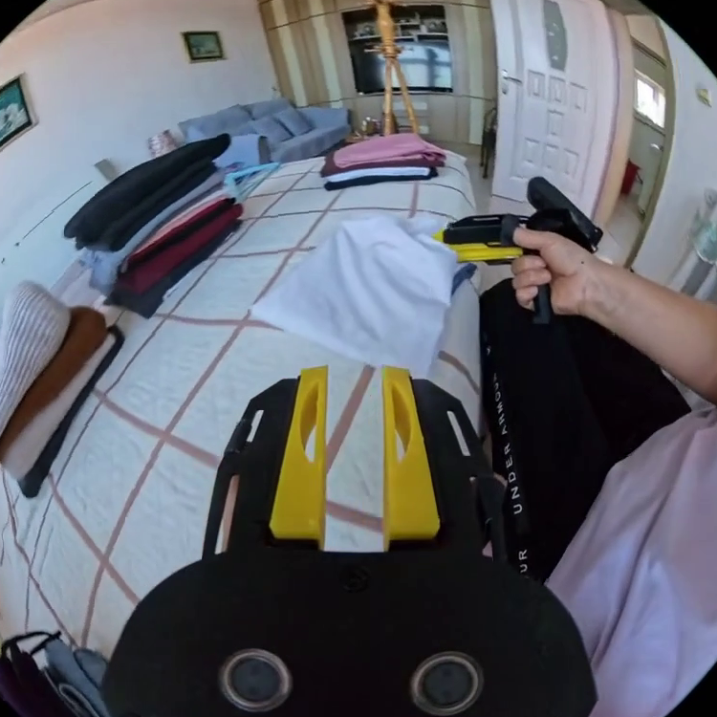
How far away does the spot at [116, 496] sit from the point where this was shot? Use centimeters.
21.5 cm
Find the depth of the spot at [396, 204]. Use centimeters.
53.9 cm
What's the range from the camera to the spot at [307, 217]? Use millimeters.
550 mm
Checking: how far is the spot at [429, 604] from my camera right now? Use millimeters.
39 mm
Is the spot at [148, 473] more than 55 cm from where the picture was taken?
no
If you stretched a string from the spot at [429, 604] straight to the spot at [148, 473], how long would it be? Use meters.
0.329 m
